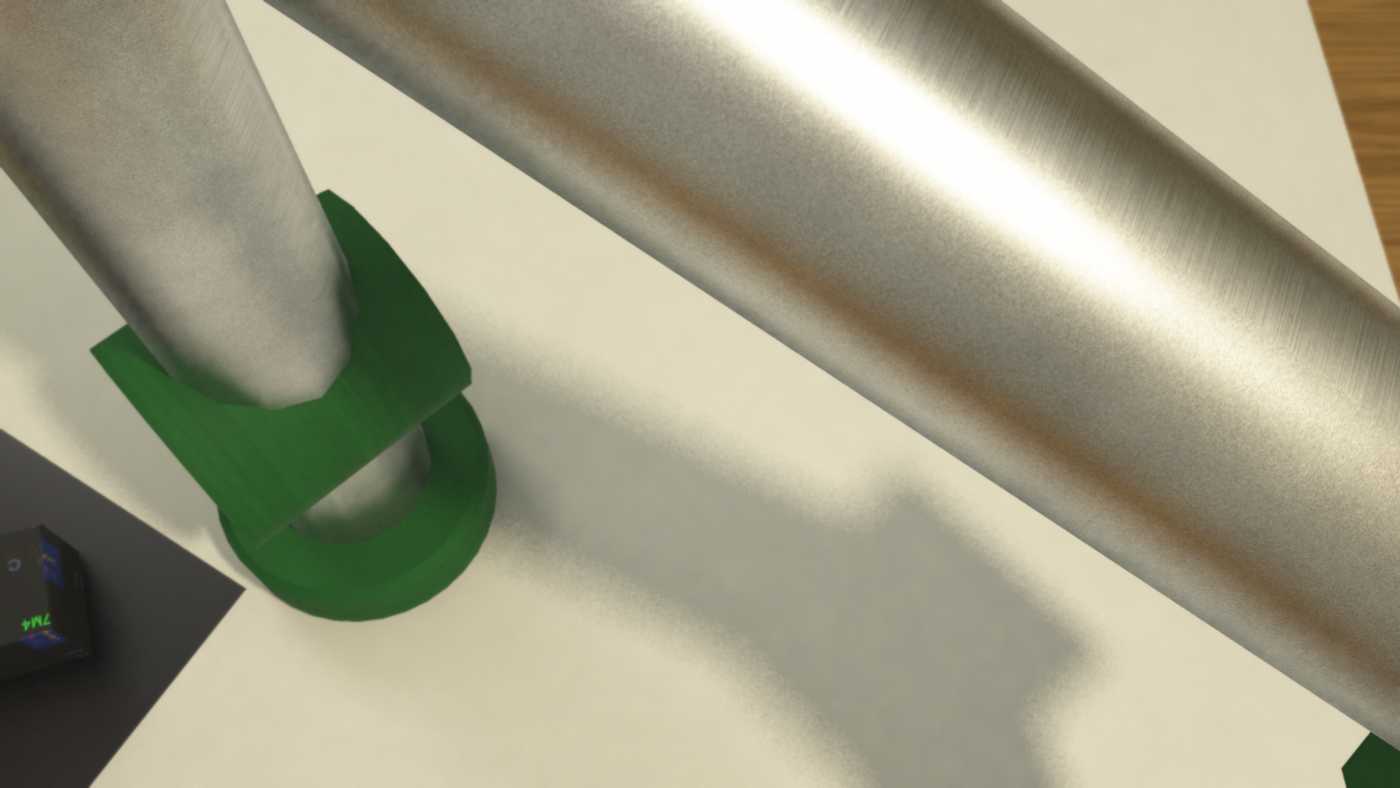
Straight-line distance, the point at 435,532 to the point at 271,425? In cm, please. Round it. 13 centimeters
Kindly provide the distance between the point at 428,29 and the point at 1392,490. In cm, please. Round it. 16 centimeters
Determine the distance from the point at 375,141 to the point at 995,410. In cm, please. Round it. 50 centimeters
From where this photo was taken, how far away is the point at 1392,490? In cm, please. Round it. 20 centimeters
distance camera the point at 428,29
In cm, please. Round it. 18 centimeters
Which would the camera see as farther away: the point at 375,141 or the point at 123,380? the point at 375,141
